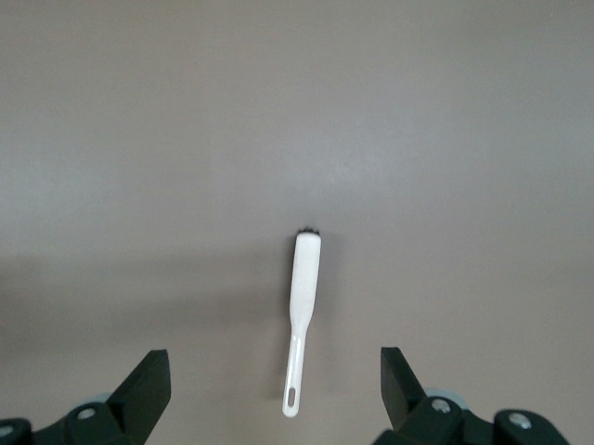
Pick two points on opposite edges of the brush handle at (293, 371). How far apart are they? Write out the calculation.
Actual size ≈ 11.7 cm
Endpoints: (289, 416), (297, 336)
Apparent size = √((297 − 289)² + (416 − 336)²) = 80 px
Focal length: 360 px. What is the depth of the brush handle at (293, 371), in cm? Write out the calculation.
Distance from the camera = focal length × actual size / apparent size = 360 × 11.7 / 80 = 52.6 cm
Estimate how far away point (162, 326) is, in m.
0.606
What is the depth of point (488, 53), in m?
0.579
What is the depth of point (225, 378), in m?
0.616
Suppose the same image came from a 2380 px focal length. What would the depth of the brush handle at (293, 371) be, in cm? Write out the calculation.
Distance from the camera = focal length × actual size / apparent size = 2380 × 11.7 / 80 = 348.1 cm
